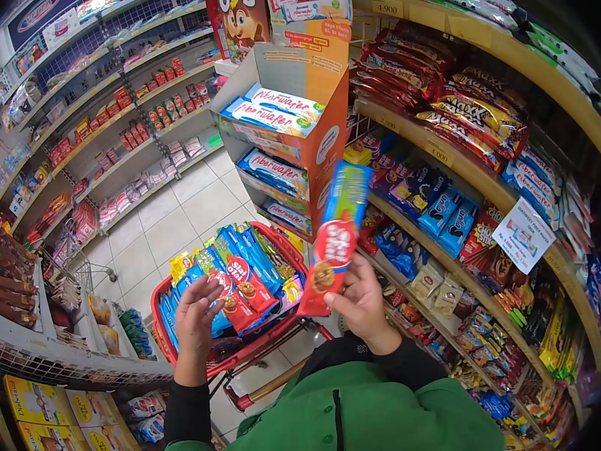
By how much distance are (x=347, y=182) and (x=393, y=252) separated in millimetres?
402

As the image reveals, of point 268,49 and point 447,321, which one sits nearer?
point 268,49

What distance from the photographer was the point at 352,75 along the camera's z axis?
0.349 m

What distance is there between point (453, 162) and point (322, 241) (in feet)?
0.811

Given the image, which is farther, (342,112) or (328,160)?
(328,160)

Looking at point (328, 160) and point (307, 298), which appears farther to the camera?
point (328, 160)

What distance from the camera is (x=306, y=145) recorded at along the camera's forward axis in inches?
8.88

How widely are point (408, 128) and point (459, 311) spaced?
0.554m

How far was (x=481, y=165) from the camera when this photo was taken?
0.251 meters

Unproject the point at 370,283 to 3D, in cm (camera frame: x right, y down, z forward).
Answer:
(8.6, 7.0, 26.8)

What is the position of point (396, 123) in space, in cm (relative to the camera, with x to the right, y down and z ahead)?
(16.7, -17.4, 34.4)

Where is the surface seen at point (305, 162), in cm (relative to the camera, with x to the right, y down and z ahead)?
(0.6, -7.0, 25.1)

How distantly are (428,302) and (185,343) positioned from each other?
63.9 centimetres

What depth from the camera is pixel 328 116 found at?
0.222m

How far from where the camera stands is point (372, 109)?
362mm

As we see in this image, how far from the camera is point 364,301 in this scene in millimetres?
266

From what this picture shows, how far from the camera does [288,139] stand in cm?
23.0

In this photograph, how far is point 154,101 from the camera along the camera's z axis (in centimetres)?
133.8

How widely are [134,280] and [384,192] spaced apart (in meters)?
1.515

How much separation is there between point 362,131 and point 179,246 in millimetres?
1330

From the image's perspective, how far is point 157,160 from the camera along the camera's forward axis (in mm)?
1651
